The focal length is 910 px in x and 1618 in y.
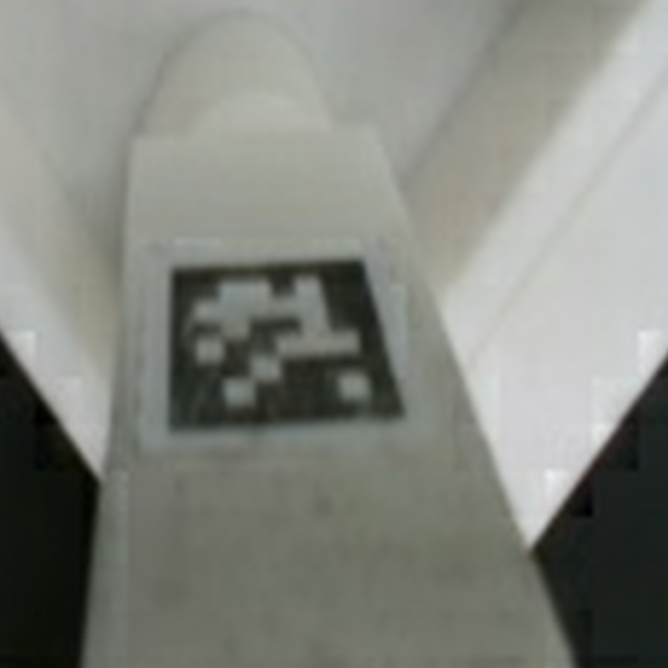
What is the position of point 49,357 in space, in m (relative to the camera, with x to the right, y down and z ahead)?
(-0.038, 0.002, 0.121)

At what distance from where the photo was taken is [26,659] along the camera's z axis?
0.16 metres

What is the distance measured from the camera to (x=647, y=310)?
13.8 cm

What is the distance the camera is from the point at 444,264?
13.6 cm

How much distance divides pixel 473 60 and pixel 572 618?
6.8cm

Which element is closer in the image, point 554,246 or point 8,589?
point 554,246

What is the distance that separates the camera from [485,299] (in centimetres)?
13.3

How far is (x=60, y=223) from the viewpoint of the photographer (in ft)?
0.45

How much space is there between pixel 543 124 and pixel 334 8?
0.113ft

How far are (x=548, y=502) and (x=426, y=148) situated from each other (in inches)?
1.47

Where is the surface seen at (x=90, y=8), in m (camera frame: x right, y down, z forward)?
(-0.037, -0.028, 0.137)

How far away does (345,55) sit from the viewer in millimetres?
148

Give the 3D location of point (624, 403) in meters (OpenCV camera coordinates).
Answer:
(0.042, 0.006, 0.141)

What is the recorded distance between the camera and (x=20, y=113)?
0.454 ft

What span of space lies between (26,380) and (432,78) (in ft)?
0.24

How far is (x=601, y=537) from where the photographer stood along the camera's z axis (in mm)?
182

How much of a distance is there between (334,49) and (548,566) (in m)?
0.07

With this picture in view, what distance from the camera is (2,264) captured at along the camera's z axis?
0.12 metres
